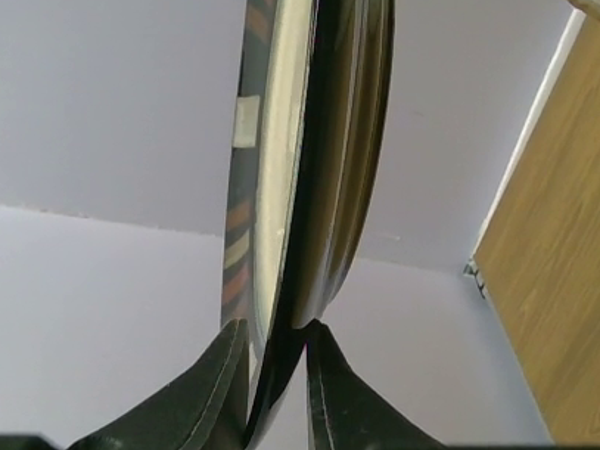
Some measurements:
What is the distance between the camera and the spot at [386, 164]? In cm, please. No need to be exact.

About 73 centimetres.

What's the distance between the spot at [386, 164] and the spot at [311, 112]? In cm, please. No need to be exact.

About 64 centimetres.

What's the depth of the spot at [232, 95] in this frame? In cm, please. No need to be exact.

About 68 centimetres.

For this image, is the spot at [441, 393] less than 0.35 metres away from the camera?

No.

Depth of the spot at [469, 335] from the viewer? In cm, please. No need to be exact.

About 71 centimetres.

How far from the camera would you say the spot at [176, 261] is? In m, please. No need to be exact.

About 0.72 metres.

